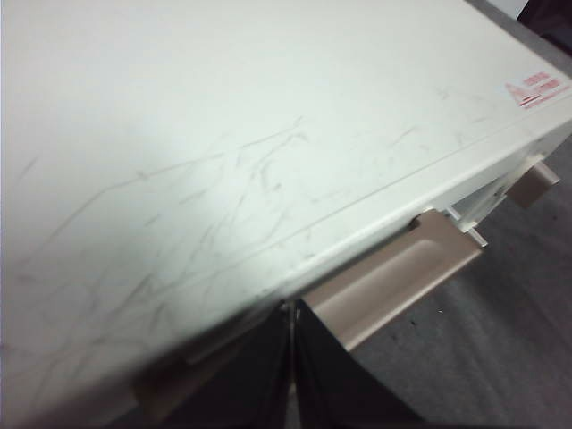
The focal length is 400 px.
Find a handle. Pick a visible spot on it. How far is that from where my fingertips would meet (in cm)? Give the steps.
Where the fingertips would meet: pixel (296, 312), depth ~ 12.3 cm
Handle: pixel (393, 278), depth ~ 15.1 cm
Forward = object depth - fingertip depth = 15.1 - 12.3 = 2.8 cm
Right of the fingertips ~ 3.6 cm
Down from the fingertips ~ -0.6 cm
Straight-line distance = sqrt(forward**2 + right**2 + down**2) = sqrt(2.8**2 + 3.6**2 + (-0.6)**2) = 4.6 cm
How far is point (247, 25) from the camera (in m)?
0.201
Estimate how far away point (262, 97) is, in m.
0.173
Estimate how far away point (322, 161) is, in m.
0.160
